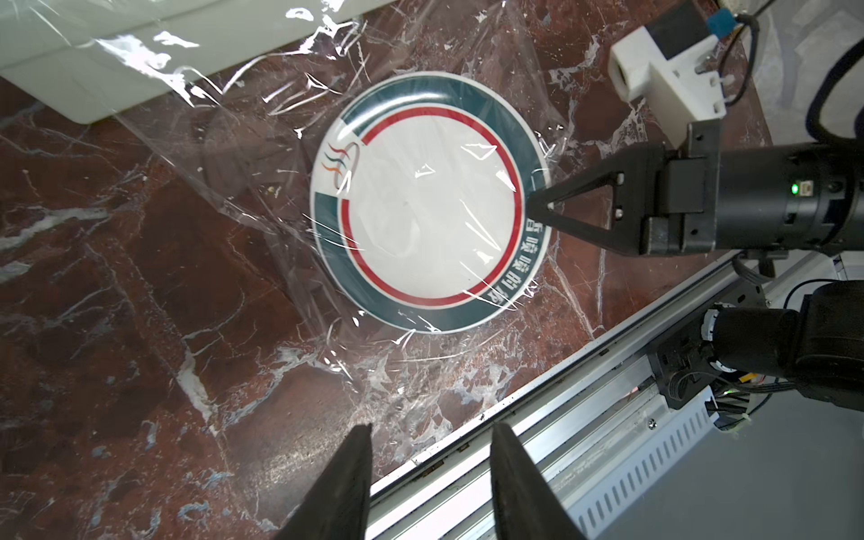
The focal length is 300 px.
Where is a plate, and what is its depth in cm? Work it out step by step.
Position in the image: (427, 201)
Opposite edges: (310, 207), (525, 199)
Span in the image = sqrt((525 - 310)^2 + (207 - 199)^2) = 215 px
True span: about 16.5 cm
Depth = focal length * true span / span in the image = 300 * 16.5 / 215 = 23.0 cm
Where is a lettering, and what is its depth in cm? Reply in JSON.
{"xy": [523, 261], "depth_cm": 24.6}
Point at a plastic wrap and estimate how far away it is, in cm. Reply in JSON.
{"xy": [244, 155], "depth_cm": 21.2}
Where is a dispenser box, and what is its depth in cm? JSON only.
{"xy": [93, 60], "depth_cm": 18.9}
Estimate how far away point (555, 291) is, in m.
0.29
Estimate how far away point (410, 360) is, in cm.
23.9
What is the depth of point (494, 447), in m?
0.09
